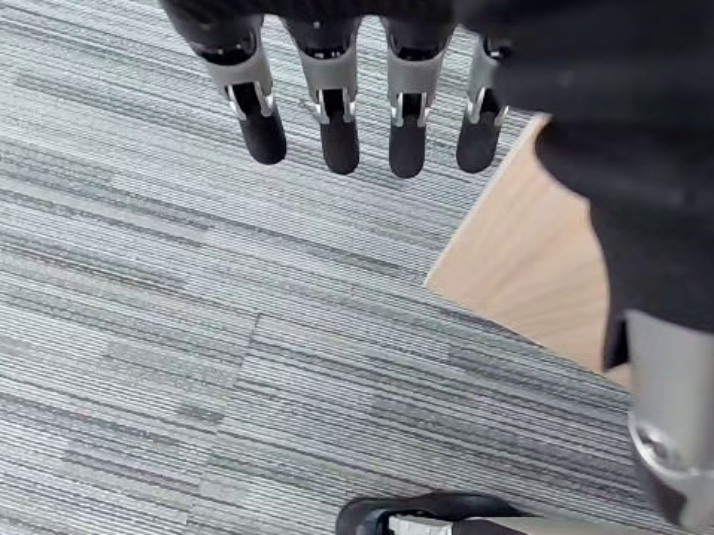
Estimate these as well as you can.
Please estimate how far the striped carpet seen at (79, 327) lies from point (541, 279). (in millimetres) 487 mm
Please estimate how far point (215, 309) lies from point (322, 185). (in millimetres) 201 mm
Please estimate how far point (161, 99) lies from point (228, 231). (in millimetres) 216 mm
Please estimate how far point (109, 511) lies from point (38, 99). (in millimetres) 509 mm
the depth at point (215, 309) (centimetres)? 53.6 cm
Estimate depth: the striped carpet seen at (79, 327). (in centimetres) 52.7 cm
